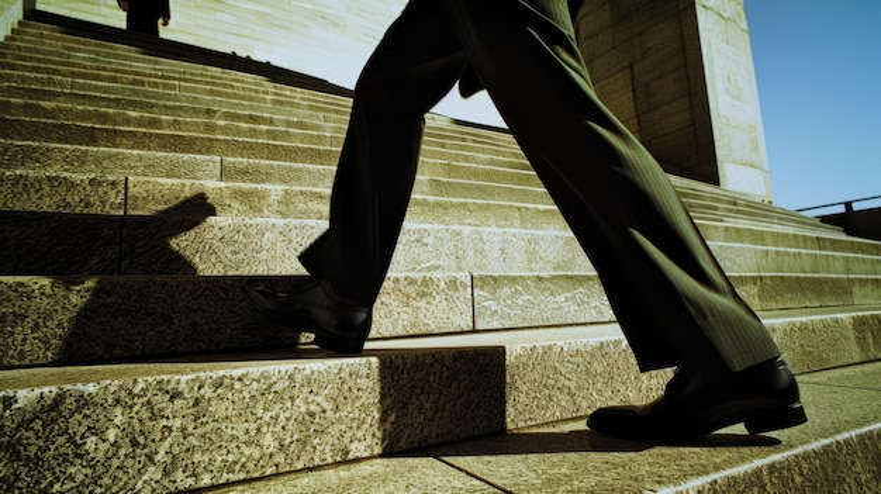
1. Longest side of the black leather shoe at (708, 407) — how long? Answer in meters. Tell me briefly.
Probably 0.290 m.
